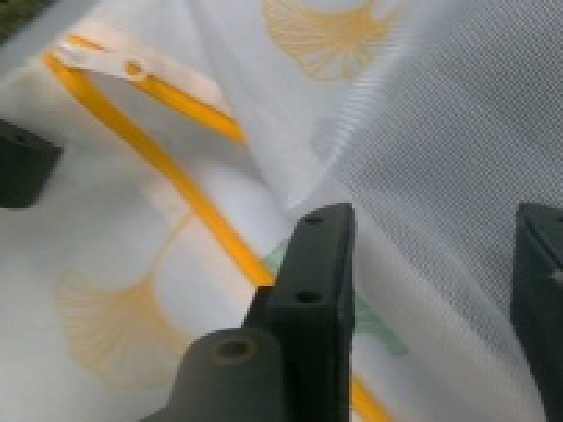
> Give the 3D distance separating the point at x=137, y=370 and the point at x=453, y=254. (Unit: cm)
11.5 cm
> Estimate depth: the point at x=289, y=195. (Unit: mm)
169 mm
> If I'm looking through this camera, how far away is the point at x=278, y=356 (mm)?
70 mm
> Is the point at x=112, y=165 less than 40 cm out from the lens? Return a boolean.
true
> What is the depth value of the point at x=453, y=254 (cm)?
11.9 cm
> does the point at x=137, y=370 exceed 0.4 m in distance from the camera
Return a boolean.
false
